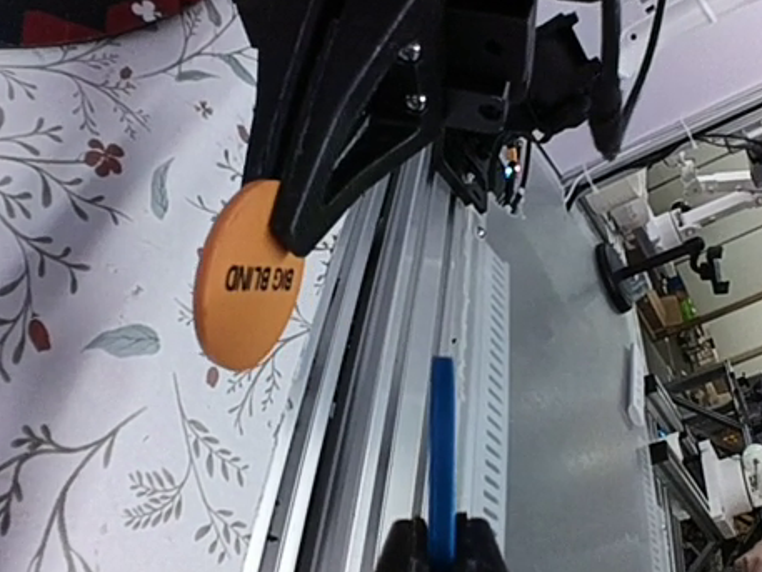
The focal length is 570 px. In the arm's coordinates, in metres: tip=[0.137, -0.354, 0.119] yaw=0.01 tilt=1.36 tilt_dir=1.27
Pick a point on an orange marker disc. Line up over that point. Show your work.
Orange marker disc: at (249, 277)
Spot straight below the gripper: (140, 566)
Offset right in the picture ≈ -0.030 m (measured in the arm's xy plane; from this camera angle, the point appears right of the landing spot)
Offset up in the picture ≈ 0.057 m
Picture right, in the arm's axes = (cos(yaw), sin(yaw)) = (cos(0.01), sin(0.01)) = (1.000, 0.010)
Picture up, in the arm's axes = (-sin(yaw), cos(yaw)) = (-0.010, 1.000)
Move = offset right × picture right + offset up × picture up = -0.030 × (1.000, 0.010) + 0.057 × (-0.010, 1.000) = (-0.031, 0.057) m
New position = tip + move = (0.137, -0.354) + (-0.031, 0.057) = (0.106, -0.297) m
Length of the move = √((-0.031)² + 0.057²) = 0.065 m
Lined up before moving (within 0.02 m)? 0.065 ≥ 0.02, so no
